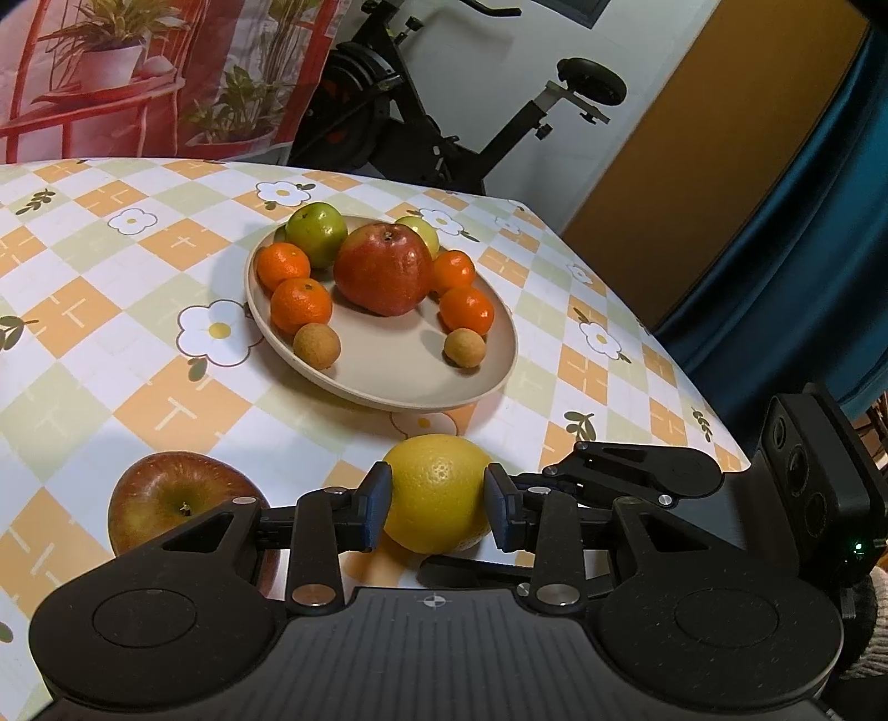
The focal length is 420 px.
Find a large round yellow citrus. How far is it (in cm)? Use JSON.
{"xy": [436, 493], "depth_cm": 14.9}
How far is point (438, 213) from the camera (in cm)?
46.4
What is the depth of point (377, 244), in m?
0.25
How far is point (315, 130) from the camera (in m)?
1.17
